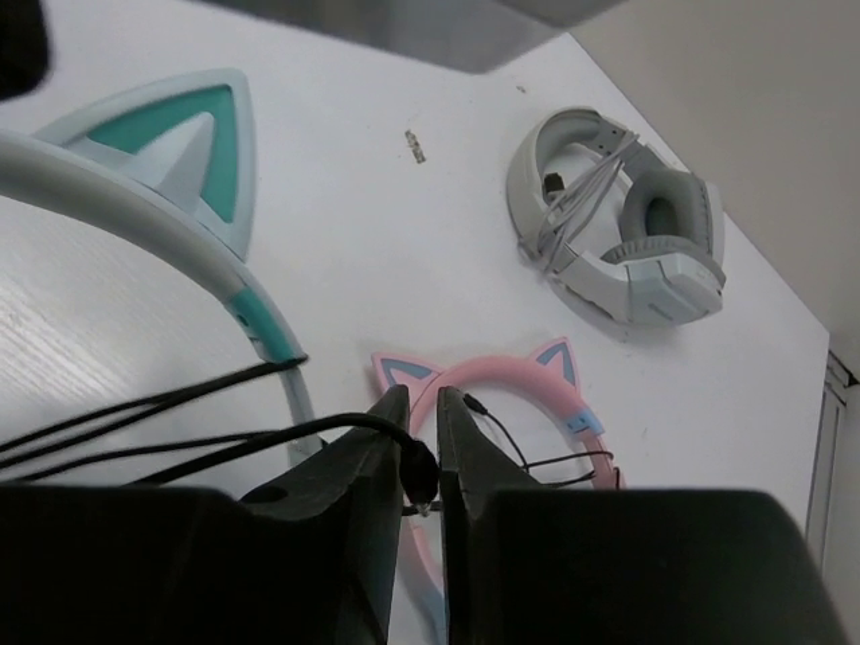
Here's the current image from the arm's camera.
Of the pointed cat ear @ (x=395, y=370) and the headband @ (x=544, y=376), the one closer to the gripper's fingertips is the pointed cat ear.
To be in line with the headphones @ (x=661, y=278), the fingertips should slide 18.0 centimeters right.
